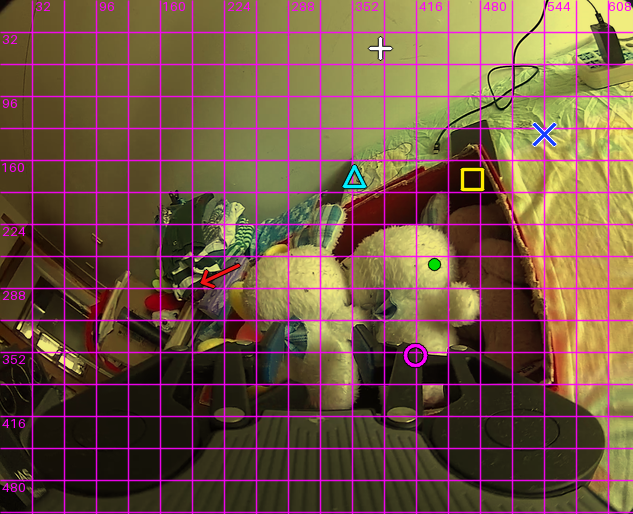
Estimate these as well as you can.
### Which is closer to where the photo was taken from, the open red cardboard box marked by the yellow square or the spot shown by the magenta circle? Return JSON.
{"estimate": "spot shown by the magenta circle"}

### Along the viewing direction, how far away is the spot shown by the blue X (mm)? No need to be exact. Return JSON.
{"estimate_mm": 297}

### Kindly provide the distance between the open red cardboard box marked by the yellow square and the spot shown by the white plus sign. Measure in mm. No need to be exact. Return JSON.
{"estimate_mm": 438}

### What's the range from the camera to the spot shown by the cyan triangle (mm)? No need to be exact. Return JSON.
{"estimate_mm": 608}

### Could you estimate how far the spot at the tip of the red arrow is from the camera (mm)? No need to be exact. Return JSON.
{"estimate_mm": 719}

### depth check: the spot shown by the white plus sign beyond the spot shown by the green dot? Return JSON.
{"estimate": true}

